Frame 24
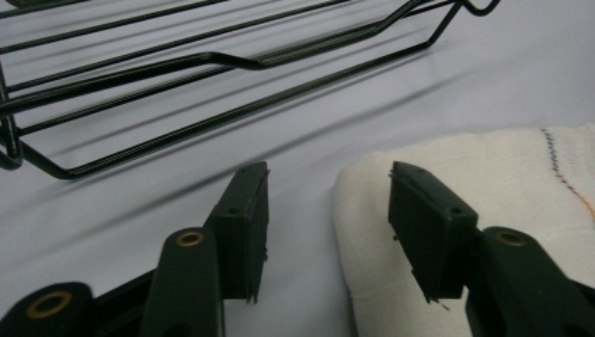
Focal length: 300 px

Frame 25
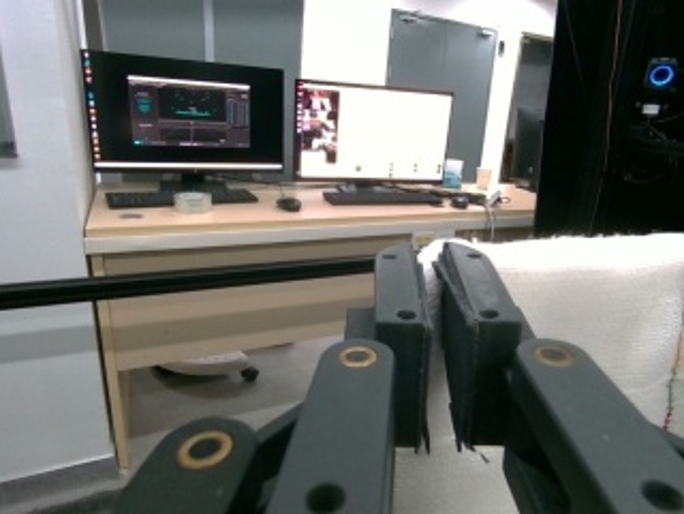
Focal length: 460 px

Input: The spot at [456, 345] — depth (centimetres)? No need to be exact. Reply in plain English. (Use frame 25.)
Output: It's about 8 cm away.
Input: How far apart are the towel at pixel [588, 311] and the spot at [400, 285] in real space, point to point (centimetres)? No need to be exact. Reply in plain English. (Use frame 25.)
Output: I'd say 7 cm.
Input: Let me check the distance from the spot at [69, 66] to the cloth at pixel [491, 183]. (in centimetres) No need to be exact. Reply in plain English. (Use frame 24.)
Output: About 19 cm.
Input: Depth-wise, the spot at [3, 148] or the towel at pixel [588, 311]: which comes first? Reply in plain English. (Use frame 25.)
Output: It looks like the towel at pixel [588, 311] is nearer.
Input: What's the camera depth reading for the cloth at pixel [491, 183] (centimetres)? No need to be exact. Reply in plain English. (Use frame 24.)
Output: The depth is 12 cm.
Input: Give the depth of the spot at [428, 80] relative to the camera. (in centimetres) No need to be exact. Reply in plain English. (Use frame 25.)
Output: Maybe 413 cm.
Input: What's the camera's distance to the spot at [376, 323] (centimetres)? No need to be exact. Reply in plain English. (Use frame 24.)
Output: Approximately 10 cm.
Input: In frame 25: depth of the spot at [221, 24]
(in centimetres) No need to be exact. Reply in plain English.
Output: I'd estimate 174 cm.
